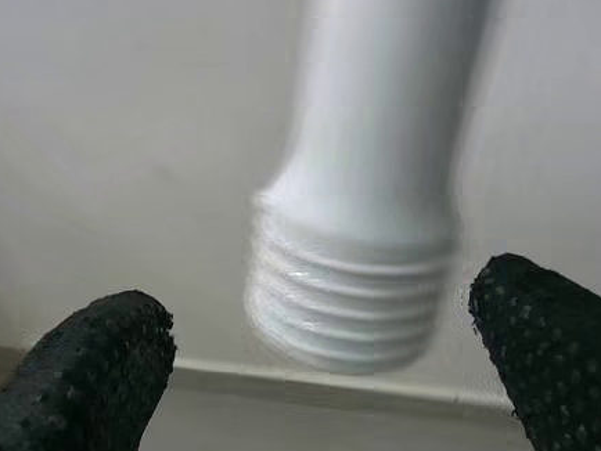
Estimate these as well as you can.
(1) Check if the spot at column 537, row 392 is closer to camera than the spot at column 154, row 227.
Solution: yes
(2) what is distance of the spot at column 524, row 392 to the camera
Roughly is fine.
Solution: about 8 centimeters
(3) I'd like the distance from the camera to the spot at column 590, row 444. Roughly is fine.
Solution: about 7 centimeters
